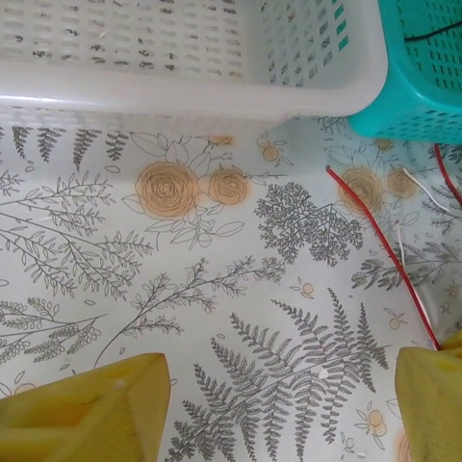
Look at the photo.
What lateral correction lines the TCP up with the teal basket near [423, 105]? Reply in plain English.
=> Just about 8 centimeters right.
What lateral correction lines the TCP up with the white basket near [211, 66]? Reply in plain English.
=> Just about 5 centimeters left.
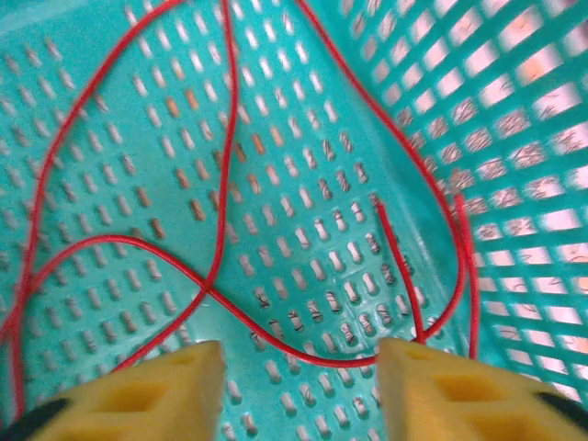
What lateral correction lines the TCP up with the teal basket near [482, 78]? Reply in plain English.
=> Just about 6 centimeters right.
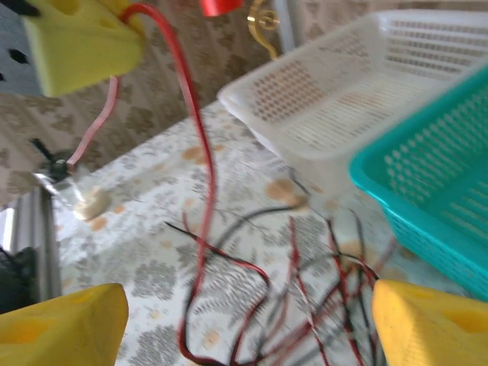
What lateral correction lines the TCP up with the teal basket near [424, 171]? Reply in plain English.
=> Just about 18 centimeters right.
